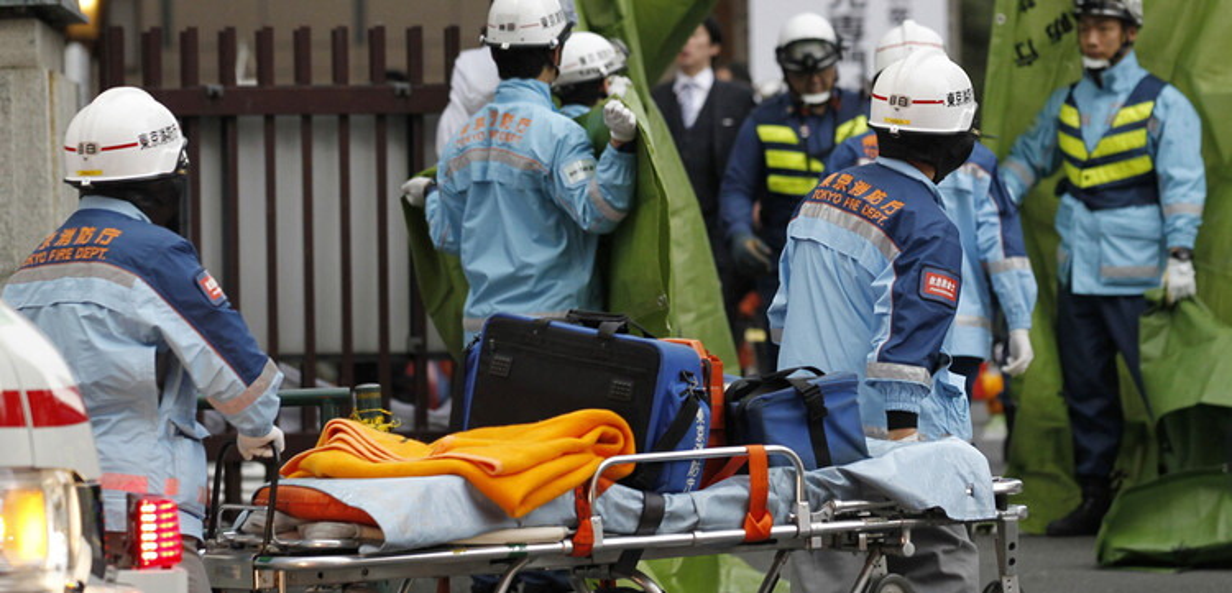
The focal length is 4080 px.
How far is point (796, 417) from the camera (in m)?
10.602
